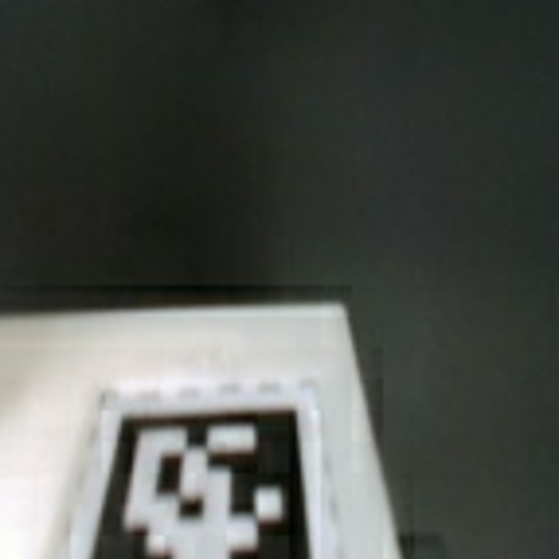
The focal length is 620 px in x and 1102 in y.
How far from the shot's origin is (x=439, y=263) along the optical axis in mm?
136

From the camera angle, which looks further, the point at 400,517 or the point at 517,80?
the point at 400,517

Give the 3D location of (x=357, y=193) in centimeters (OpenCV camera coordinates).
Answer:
(1.7, -1.0, 13.1)

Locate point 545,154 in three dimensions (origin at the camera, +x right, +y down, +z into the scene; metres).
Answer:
(0.056, -0.015, 0.132)

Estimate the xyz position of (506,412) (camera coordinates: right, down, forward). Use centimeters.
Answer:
(5.2, 1.7, 14.5)

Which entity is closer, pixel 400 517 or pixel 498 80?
pixel 498 80

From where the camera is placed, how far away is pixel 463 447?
14.6 cm

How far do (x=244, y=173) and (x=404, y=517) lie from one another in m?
0.06

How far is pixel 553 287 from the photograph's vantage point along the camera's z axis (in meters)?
0.14

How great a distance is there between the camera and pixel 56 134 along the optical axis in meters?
0.12

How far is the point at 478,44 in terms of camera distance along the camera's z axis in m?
0.13

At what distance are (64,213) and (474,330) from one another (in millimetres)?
91

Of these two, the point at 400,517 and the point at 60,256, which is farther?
the point at 400,517

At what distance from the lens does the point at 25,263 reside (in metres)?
0.13

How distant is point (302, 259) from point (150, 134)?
3.6cm

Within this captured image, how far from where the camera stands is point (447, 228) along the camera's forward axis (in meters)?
0.13

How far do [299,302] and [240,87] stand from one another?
0.03 m

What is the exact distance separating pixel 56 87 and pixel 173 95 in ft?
0.08

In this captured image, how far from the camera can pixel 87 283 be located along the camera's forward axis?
13.1cm

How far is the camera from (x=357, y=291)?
0.14 meters
